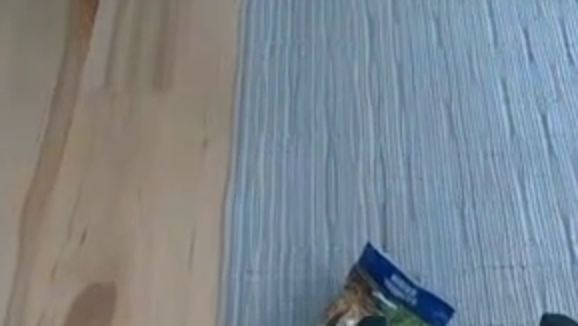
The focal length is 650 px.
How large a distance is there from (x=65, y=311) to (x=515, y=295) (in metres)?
0.170

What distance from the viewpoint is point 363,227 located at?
0.262 m

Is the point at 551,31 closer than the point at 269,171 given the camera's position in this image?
No

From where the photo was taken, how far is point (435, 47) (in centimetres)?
31.7

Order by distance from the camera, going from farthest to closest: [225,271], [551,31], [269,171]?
[551,31]
[269,171]
[225,271]

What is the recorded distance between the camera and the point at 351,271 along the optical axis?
0.785ft

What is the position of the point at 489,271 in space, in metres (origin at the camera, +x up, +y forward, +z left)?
(-0.043, 0.247, -0.080)

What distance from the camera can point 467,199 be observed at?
26.7 cm

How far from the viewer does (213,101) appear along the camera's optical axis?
0.303m

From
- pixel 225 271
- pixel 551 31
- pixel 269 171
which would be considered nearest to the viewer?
pixel 225 271

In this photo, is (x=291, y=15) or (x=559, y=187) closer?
(x=559, y=187)

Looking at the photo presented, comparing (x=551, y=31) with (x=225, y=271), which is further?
(x=551, y=31)

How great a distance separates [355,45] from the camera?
0.319 m

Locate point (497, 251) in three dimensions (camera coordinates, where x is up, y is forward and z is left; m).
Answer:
(-0.035, 0.252, -0.085)

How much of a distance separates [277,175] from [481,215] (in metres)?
0.087

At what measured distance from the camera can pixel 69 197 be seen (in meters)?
0.279

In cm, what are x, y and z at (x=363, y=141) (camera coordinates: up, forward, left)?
(0.9, 28.7, -3.3)

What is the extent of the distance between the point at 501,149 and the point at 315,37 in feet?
0.347

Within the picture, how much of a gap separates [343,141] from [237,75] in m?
0.061

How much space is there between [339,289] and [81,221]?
106 millimetres

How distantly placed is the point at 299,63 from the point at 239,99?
0.034 metres

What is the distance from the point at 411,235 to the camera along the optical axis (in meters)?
0.259

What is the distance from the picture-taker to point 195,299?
0.817 feet
